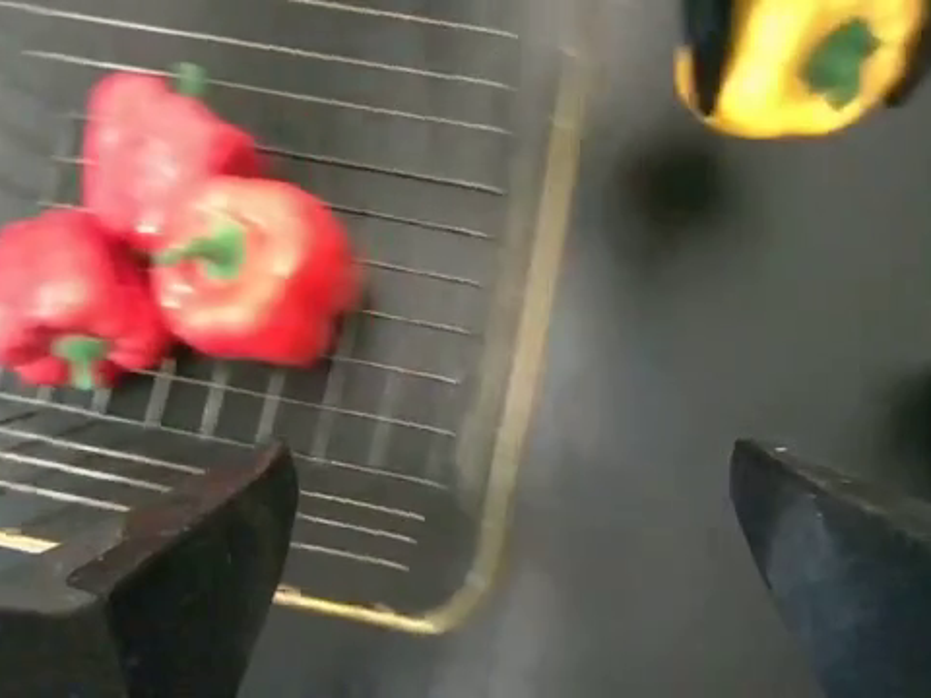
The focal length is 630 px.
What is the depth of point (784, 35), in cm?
22.0
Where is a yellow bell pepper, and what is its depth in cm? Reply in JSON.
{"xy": [819, 51], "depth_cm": 22.7}
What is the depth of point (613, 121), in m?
0.33
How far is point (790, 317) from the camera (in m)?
0.32
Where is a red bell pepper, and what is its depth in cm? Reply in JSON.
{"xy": [61, 313], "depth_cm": 26.0}
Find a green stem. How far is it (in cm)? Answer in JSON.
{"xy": [82, 349], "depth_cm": 27.6}
